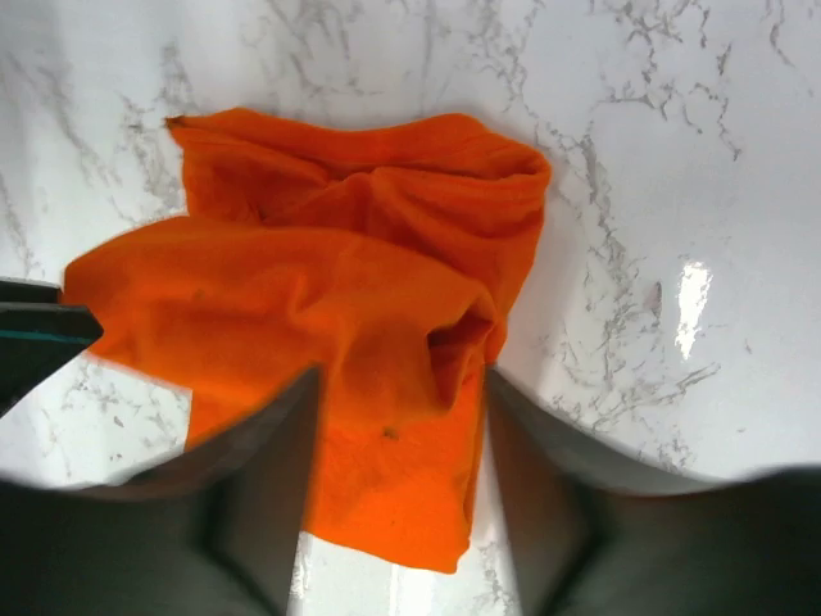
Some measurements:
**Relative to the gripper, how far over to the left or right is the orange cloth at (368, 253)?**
14 millimeters to the left

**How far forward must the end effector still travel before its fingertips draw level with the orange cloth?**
approx. 73 millimeters

